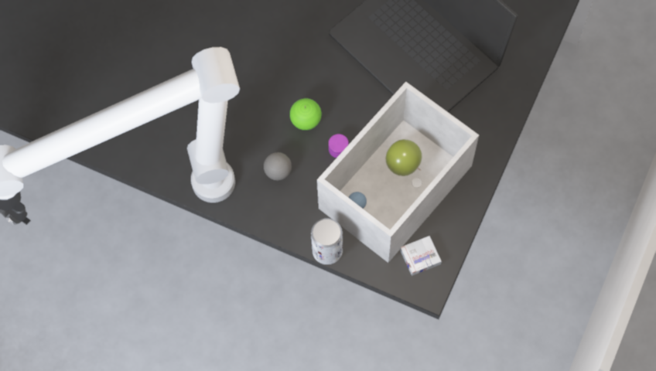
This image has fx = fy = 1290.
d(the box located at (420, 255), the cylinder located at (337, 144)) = 0.32 metres.
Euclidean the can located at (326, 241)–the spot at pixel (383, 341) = 0.90 metres.
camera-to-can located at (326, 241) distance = 2.72 metres.
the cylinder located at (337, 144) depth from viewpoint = 2.90 metres.
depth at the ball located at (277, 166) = 2.85 metres.
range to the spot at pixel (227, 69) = 2.41 metres.
